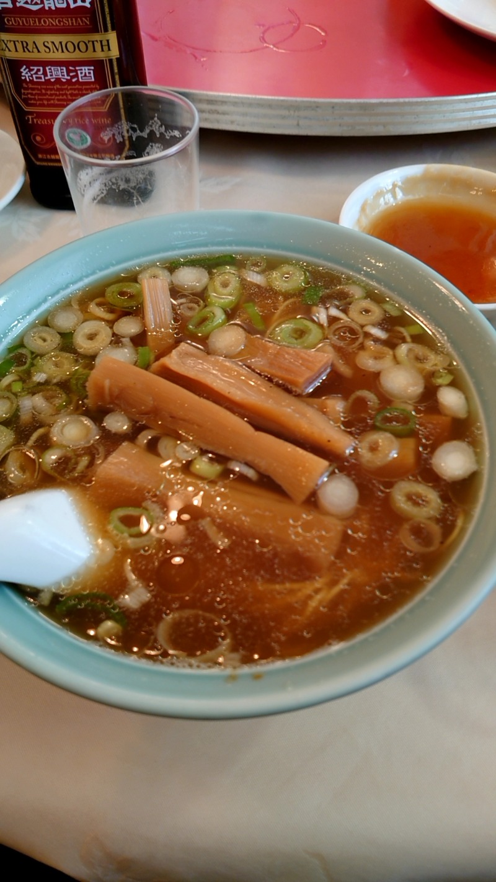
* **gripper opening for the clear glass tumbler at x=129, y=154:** 6 centimeters.
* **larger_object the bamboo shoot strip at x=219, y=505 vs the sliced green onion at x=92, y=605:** The bamboo shoot strip.
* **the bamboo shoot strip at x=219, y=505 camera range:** 27 centimeters.
